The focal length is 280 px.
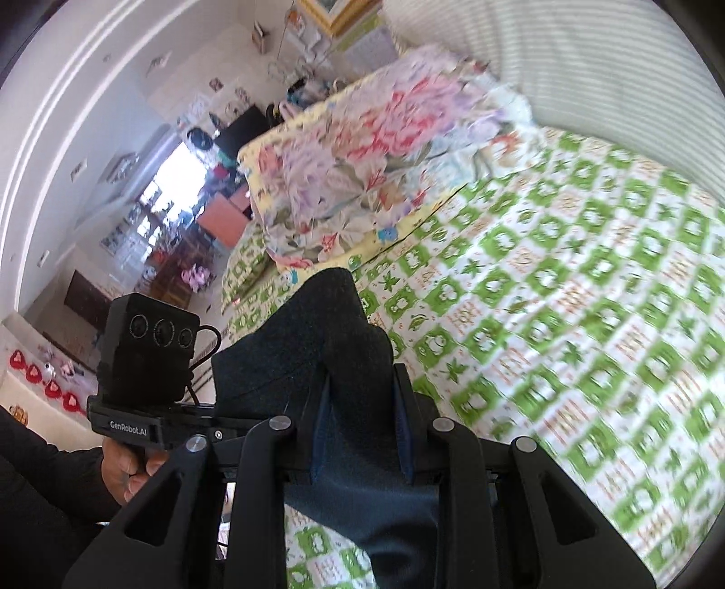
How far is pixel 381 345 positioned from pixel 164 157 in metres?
5.01

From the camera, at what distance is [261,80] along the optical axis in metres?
2.03

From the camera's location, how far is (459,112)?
0.947ft

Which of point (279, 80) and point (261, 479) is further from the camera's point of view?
point (279, 80)

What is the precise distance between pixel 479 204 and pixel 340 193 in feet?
0.66

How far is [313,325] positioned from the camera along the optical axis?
12.9cm

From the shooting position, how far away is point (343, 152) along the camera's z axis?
14.43 inches

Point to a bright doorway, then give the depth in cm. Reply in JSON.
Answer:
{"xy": [181, 181], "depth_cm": 353.7}

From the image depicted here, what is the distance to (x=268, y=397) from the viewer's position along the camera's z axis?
0.446ft

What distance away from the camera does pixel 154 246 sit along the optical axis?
3.89 metres

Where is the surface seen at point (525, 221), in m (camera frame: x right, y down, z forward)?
(0.202, -0.094, 0.287)

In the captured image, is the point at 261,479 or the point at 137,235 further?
the point at 137,235

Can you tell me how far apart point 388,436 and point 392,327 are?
0.24 metres

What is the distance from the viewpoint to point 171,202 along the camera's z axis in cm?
369.1

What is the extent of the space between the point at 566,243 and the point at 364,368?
271mm

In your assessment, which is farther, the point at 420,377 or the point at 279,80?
the point at 279,80

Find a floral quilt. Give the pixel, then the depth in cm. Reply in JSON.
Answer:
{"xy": [363, 159], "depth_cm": 35.2}

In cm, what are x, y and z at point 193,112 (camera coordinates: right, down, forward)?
(-169.5, -190.5, 198.8)

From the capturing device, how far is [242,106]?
2.13 meters
